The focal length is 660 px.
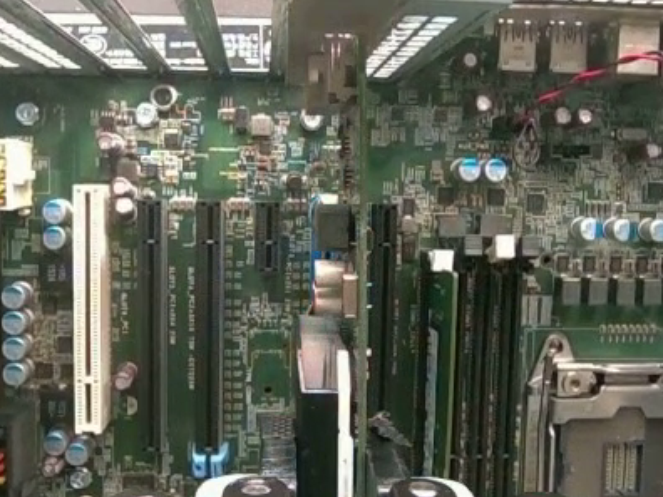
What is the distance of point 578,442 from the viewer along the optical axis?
25.4 cm

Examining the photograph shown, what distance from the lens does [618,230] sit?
0.241 m

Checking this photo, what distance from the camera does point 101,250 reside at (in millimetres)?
223

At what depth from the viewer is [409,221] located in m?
0.242

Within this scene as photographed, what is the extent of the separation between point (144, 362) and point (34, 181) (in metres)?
0.075

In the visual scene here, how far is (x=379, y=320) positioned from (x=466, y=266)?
0.036 metres

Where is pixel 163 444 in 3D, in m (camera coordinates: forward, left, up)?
(0.239, 0.061, -0.071)

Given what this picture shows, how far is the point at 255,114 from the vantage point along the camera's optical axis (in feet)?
0.765

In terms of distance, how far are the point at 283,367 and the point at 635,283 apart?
13.2 centimetres

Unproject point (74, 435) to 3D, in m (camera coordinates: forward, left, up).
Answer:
(0.234, 0.093, -0.068)

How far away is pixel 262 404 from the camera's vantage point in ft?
0.796

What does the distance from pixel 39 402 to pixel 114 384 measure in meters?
0.028

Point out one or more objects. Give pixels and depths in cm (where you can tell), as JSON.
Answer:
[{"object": "green motherboard", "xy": [240, 143], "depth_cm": 23.4}, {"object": "gpu", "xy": [323, 466]}]

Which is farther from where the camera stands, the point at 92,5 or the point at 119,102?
the point at 119,102

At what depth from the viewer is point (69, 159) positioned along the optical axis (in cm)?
22.7

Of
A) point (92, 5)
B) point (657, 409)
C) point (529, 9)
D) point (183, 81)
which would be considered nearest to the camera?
point (92, 5)

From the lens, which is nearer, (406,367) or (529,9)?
(529,9)

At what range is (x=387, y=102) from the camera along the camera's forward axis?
9.34 inches
